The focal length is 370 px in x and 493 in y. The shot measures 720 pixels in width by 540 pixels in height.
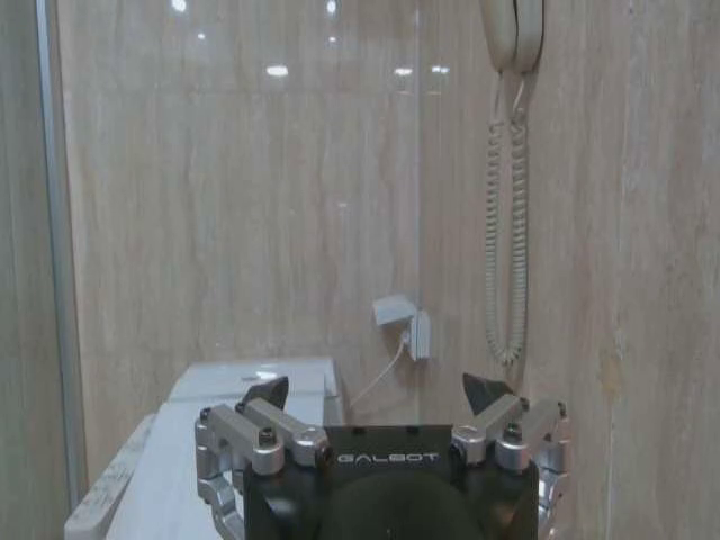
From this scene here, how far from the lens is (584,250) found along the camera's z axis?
0.366m

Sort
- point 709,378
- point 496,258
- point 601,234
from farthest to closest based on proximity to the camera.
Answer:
point 496,258 → point 601,234 → point 709,378

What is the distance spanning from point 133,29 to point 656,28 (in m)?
1.252

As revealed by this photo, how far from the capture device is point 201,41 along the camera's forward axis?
3.488 feet

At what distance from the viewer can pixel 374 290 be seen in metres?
1.097

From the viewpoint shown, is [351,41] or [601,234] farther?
[351,41]

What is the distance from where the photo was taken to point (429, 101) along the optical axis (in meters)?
1.005

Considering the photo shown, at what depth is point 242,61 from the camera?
1.076 meters

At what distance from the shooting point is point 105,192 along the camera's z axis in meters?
1.065

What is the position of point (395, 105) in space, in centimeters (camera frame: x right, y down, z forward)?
(9.6, -38.8, 110.7)

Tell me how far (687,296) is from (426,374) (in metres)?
0.806

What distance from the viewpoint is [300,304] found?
1097 mm

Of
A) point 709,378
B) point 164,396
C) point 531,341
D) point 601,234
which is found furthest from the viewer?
point 164,396

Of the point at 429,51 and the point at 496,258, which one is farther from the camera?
the point at 429,51

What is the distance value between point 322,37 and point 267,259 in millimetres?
531

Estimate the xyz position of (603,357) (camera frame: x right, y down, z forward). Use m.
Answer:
(0.226, 0.059, 0.337)

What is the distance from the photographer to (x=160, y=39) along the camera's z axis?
1.054 meters

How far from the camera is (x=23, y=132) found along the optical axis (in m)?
0.962

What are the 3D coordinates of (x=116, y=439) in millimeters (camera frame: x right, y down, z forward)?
(-734, 368, 1055)

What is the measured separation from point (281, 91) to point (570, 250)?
932 millimetres

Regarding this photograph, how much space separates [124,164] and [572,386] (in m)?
1.206

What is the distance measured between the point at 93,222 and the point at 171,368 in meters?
0.400

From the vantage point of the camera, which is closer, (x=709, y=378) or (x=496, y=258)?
(x=709, y=378)
